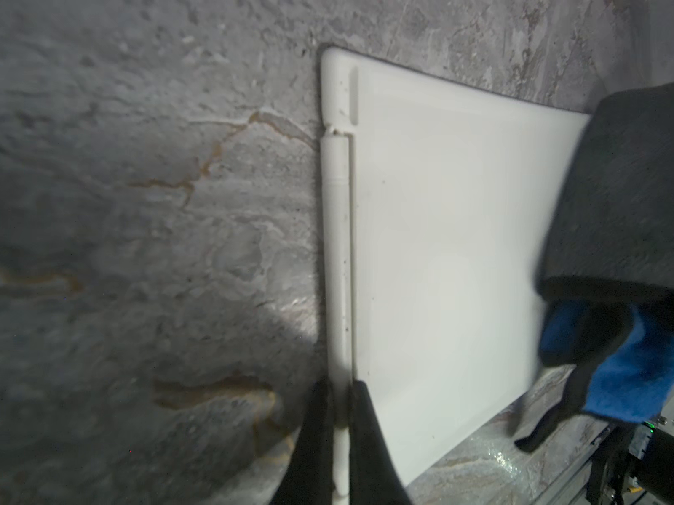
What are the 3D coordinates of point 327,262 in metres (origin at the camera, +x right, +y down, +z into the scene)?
(-0.003, 0.003, 0.084)

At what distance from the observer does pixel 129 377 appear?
66mm

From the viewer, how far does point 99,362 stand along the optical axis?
6.3cm

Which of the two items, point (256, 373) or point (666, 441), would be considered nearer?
point (256, 373)

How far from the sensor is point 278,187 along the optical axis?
0.074 metres

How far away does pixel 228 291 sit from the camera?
0.073 metres

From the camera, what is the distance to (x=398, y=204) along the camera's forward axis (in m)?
0.092

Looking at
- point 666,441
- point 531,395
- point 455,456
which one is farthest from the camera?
point 666,441

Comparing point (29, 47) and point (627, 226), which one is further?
point (627, 226)

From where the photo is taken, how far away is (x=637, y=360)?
14.6 centimetres

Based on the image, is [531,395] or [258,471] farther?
[531,395]

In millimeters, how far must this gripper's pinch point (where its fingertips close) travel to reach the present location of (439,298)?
51

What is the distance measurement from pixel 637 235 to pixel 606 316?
42mm

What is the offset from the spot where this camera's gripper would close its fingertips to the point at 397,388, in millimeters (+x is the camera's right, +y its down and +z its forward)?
(21, 2, 12)

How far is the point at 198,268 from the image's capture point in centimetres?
6.9

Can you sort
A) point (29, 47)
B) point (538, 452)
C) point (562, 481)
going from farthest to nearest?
point (562, 481), point (538, 452), point (29, 47)

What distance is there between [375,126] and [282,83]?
0.093 ft

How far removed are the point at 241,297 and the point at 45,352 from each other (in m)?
0.038

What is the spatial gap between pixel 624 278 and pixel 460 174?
0.090 m

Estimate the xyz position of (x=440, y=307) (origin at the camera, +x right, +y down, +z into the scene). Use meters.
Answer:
(0.041, 0.020, 0.112)

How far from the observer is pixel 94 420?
65mm

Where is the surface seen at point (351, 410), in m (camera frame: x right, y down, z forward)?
(0.004, 0.044, 0.086)

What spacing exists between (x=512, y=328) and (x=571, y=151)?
0.302 feet

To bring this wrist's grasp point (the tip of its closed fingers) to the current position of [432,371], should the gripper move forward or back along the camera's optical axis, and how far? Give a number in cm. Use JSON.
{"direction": "forward", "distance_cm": 2.2}

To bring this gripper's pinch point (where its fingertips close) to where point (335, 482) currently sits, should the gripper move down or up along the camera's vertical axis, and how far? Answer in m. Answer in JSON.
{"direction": "down", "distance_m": 0.027}

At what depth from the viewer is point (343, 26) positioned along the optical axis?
73 mm

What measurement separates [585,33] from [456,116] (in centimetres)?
10.1
